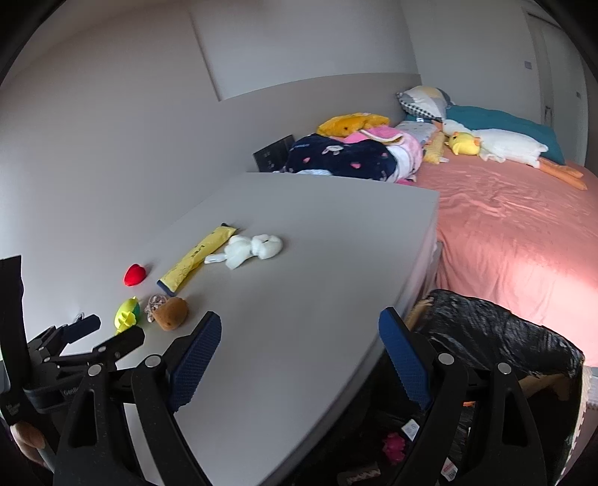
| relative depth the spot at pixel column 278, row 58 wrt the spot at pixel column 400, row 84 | -75.1 centimetres |
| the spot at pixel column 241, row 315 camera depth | 23.1 centimetres |
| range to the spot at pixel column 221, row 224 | 39.9 centimetres |
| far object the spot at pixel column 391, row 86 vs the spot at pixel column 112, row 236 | the spot at pixel column 391, row 86 |
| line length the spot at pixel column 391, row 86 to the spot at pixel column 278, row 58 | 107.9 centimetres |
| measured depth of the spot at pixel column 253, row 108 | 54.5 centimetres |
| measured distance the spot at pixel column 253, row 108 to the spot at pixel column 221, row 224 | 38.3 centimetres |
